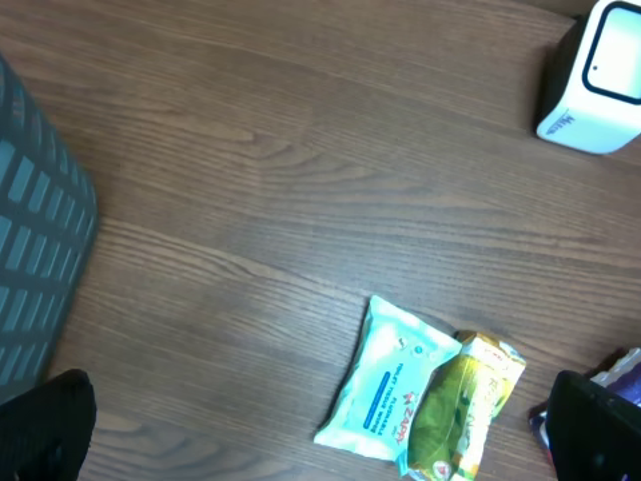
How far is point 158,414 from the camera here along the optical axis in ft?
1.204

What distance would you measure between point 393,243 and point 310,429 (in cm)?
18.5

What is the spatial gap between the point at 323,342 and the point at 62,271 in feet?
0.737

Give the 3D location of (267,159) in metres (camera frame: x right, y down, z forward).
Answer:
(-0.052, -0.079, 0.426)

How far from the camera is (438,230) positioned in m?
0.428

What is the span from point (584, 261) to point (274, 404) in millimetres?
335

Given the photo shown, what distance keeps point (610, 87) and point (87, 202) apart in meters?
0.482

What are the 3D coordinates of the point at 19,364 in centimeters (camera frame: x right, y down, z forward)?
(-21.4, 8.8, 30.1)

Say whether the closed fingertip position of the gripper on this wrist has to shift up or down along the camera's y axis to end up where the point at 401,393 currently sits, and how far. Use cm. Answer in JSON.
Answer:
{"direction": "down", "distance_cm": 9.5}

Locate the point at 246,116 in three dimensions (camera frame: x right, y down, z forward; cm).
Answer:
(-7.4, -12.4, 43.3)

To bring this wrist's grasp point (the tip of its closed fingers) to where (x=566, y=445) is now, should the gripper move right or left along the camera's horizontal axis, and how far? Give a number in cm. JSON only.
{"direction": "right", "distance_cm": 5.2}

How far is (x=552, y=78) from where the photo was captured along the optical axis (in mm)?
460

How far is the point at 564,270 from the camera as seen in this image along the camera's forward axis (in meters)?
0.433

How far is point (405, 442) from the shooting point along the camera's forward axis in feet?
1.169

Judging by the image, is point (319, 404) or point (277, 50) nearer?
point (319, 404)

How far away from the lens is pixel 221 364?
0.381 meters

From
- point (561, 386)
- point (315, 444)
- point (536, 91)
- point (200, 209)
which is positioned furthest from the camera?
point (536, 91)

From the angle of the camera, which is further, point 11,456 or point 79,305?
point 79,305

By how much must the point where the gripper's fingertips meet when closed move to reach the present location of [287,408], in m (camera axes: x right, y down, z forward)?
(-0.027, 0.113, 0.283)

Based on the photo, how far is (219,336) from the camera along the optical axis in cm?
38.6

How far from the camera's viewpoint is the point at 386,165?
0.437m

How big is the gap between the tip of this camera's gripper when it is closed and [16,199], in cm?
23.4

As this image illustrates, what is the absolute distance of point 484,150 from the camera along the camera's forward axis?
17.81 inches

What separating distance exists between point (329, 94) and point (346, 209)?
12.4cm

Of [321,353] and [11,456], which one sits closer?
[11,456]

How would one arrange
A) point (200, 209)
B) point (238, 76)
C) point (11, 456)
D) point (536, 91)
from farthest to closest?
point (536, 91), point (238, 76), point (200, 209), point (11, 456)

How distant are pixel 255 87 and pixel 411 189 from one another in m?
0.189
